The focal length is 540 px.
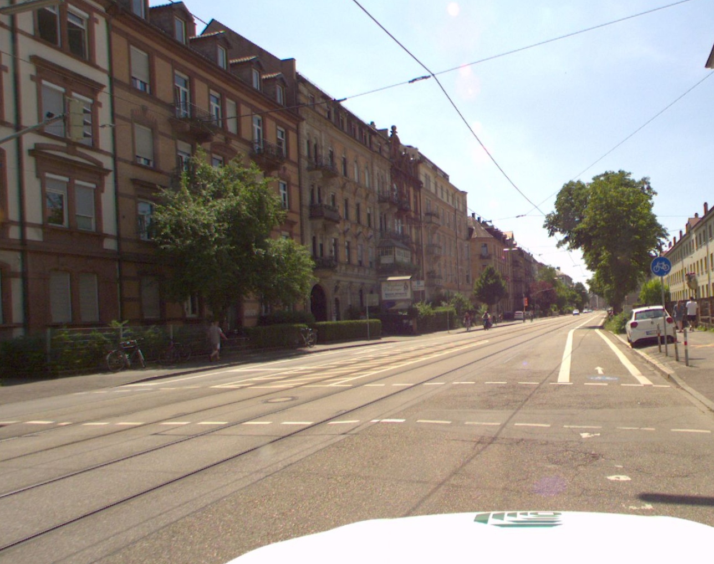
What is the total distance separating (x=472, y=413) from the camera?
8055mm

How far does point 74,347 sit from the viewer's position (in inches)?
824

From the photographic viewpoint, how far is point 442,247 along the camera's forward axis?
7096cm

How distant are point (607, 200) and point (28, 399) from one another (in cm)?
3067

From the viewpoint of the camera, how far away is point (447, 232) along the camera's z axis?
7334cm

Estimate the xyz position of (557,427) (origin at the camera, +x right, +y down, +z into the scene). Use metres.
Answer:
(2.62, 1.88, 6.55)

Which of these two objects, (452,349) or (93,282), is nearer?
(452,349)

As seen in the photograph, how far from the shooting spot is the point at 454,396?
9673 millimetres

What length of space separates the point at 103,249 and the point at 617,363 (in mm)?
22478

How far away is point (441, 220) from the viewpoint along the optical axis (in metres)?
71.5

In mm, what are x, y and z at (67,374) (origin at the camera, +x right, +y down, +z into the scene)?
(-8656, 2984, 20322)

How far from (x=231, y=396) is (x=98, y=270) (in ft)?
53.3

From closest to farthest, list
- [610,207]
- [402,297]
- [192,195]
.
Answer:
[192,195] < [610,207] < [402,297]

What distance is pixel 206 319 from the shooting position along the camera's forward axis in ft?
89.4

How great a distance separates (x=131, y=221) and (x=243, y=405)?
19675 millimetres

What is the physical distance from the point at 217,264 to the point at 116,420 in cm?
1438

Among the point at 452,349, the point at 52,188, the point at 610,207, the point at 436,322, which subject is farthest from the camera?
the point at 436,322

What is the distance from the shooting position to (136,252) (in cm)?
2896

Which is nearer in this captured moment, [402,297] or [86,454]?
[86,454]

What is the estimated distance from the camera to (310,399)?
11257mm

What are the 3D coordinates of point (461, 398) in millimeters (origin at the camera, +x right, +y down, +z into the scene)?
(1915, 2068, 9522)

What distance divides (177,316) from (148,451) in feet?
77.1

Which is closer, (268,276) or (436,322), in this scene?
(268,276)
